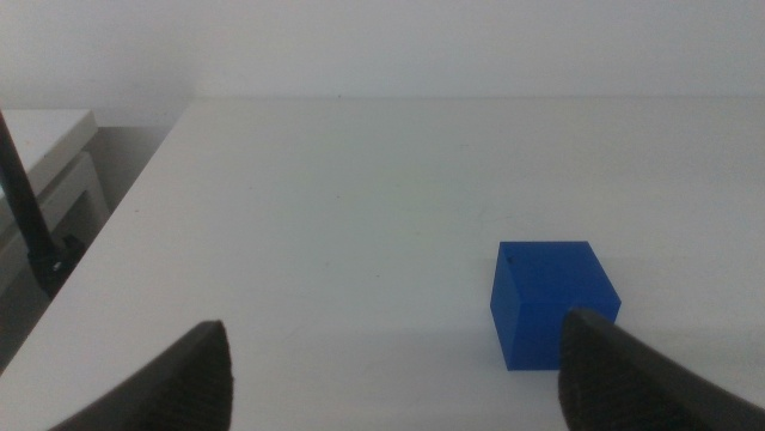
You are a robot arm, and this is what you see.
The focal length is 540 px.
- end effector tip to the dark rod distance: 418 millimeters
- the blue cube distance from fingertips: 168 millimeters
